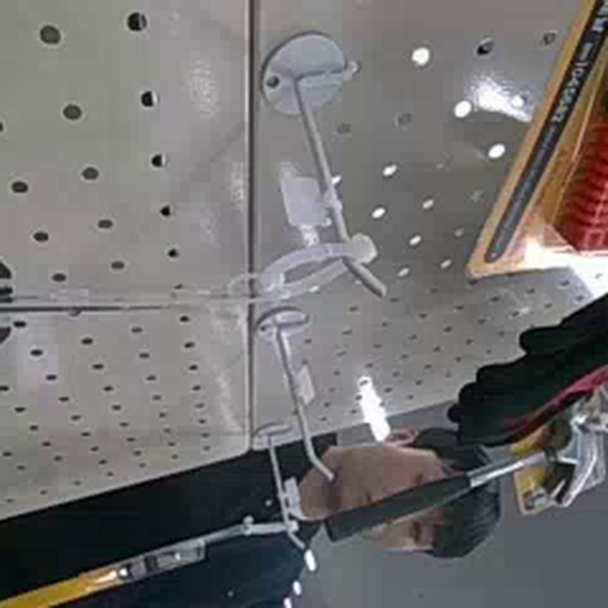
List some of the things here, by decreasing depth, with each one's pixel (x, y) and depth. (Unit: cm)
white metal pegboard hook: [267, 434]; 49.6 cm
black handled metal tool: [416, 500]; 47.9 cm
white metal pegboard hook: [282, 323]; 35.2 cm
white metal pegboard hook: [302, 74]; 21.2 cm

